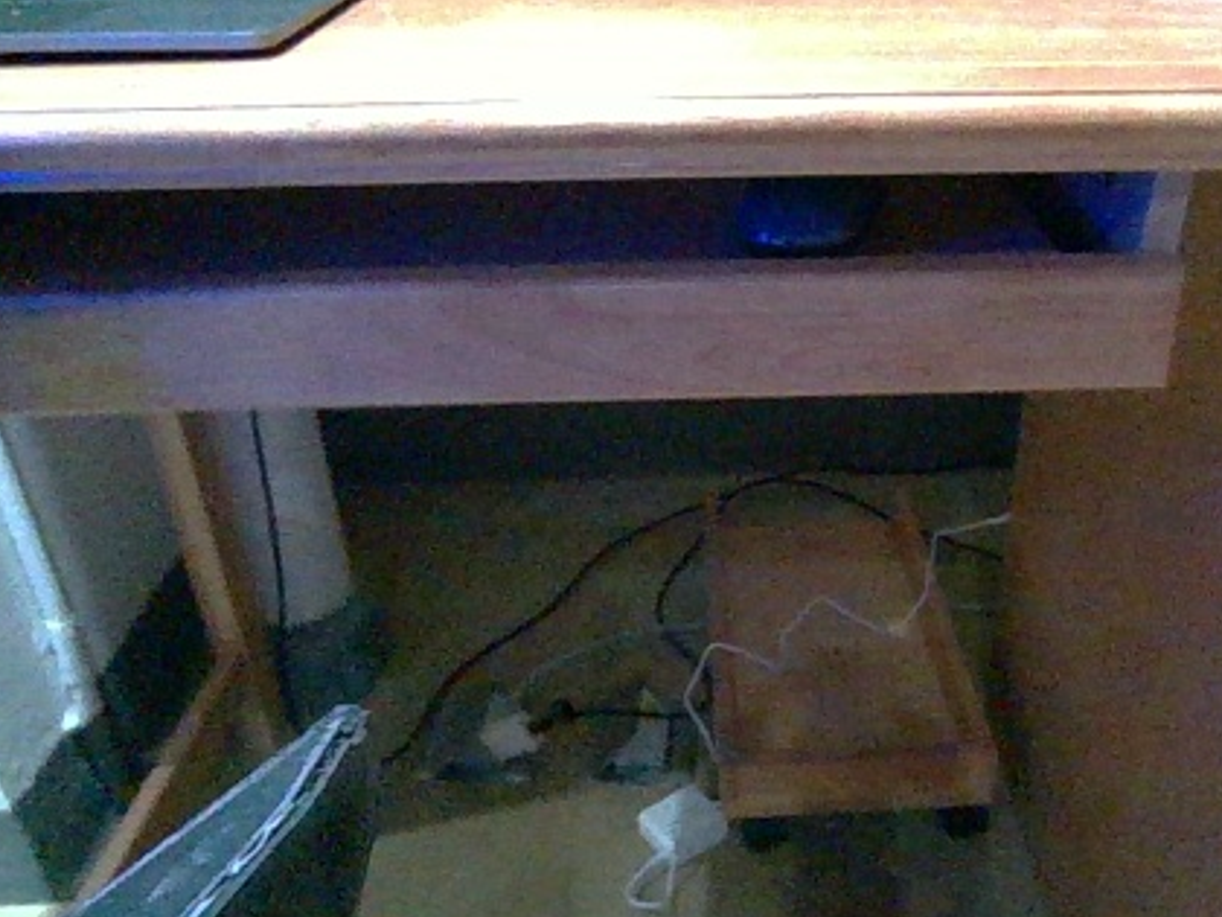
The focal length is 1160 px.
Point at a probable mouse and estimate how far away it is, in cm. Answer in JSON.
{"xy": [804, 216], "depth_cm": 40.6}
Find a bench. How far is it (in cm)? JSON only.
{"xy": [981, 56], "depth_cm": 43.1}
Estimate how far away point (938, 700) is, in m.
1.17
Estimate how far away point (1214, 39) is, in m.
0.46
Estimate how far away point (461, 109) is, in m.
0.38
